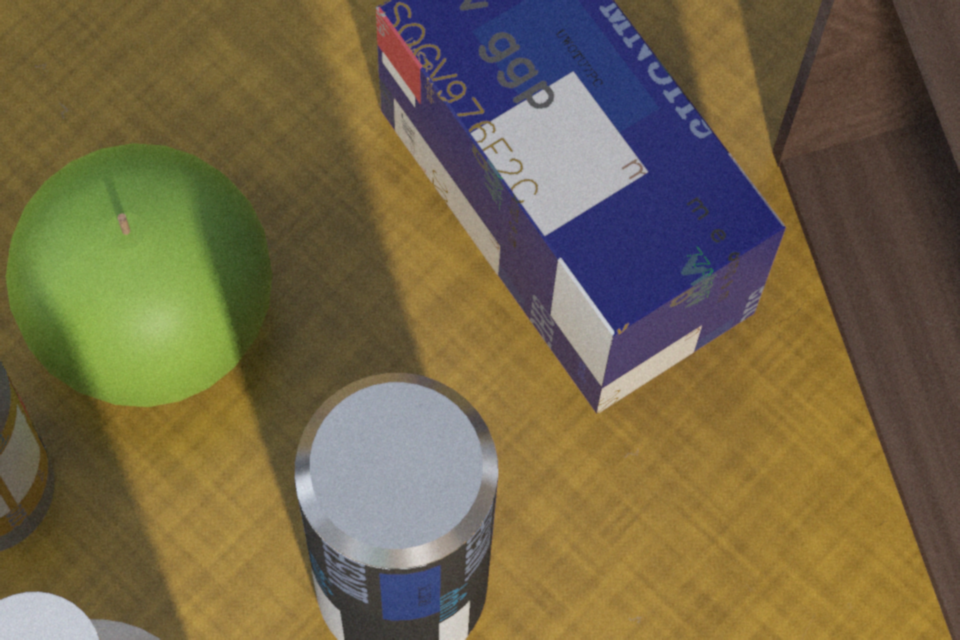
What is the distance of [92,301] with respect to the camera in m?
0.718

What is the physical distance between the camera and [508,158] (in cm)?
72.8

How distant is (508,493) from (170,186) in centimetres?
14.5

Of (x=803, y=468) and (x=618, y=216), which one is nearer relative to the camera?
(x=618, y=216)

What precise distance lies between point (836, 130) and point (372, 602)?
0.237 metres

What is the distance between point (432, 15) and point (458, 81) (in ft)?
0.076

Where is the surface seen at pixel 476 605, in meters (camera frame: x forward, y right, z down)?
(0.727, -0.001, 0.085)

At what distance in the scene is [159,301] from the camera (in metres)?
0.719

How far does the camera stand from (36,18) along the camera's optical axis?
0.825 m

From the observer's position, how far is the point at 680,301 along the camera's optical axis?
72.3cm

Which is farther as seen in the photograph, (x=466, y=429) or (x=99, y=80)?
(x=99, y=80)

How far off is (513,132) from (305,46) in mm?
121

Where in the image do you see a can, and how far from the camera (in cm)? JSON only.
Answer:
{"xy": [398, 509], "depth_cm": 63.2}

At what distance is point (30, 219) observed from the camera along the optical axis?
0.734m

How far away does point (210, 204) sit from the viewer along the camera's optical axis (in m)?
0.732

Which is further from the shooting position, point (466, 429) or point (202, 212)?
point (202, 212)

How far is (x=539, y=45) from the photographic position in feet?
2.429

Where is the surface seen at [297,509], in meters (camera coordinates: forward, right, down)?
(0.770, -0.057, 0.059)
